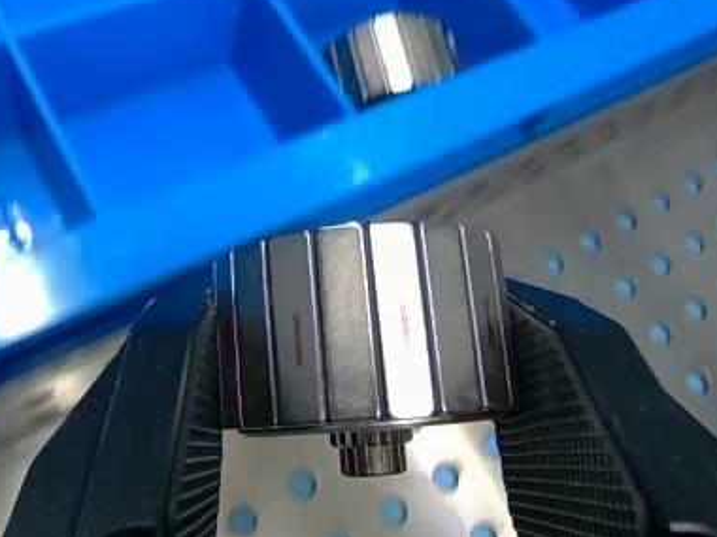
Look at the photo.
nearest pick (point [327, 193], point [521, 419]): point [521, 419]
distance between point [350, 419] and point [395, 119] (cm): 8.4
point [395, 119] camera depth (cm): 15.1
distance between point [327, 193] and point [593, 456] (cm): 7.9
closest between point [274, 51] and point [280, 306]: point [280, 306]
point [350, 419] distance from viewpoint (cm): 8.2
